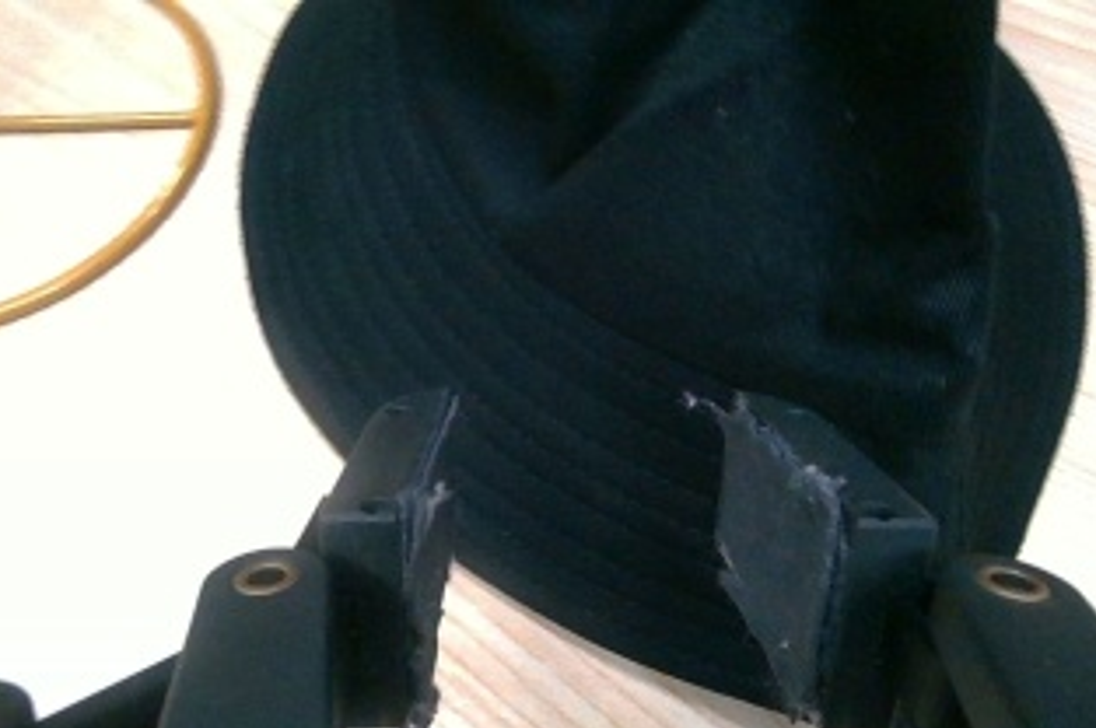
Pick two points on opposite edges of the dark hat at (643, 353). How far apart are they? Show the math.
Actual size ~ 21.9 cm
Edges: (274, 353), (1076, 353)
Apparent size = 1076 - 274 = 802 px
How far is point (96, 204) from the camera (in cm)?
23.7
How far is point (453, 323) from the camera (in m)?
0.194
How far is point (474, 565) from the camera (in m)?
0.185
